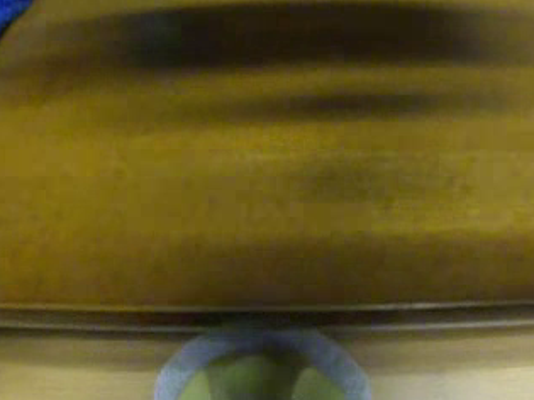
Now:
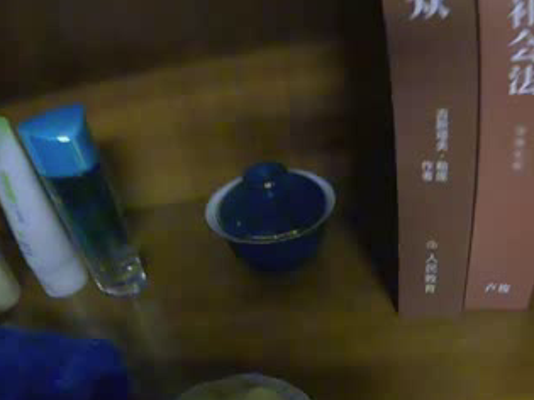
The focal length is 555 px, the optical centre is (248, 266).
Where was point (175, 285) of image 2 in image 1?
out of view
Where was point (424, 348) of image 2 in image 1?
out of view
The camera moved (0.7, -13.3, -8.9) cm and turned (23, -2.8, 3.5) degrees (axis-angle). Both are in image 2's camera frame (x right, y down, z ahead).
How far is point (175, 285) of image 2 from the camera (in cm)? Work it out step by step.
In image 1: out of view, so can't triangulate
Depth ≈ 34.7 cm
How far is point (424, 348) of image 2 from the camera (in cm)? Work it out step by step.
In image 1: out of view, so can't triangulate
Depth ≈ 27.3 cm
